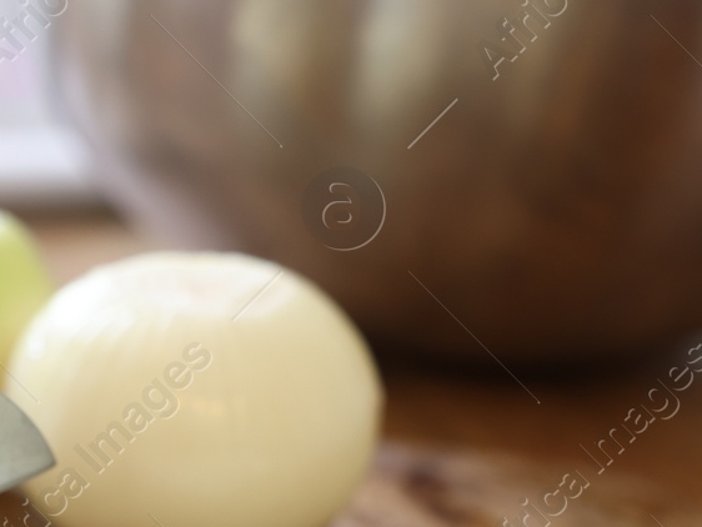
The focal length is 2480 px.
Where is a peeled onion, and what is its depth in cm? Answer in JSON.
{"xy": [196, 412], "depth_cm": 49.8}
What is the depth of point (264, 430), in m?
0.497
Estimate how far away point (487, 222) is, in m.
0.564
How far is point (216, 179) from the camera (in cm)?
58.7
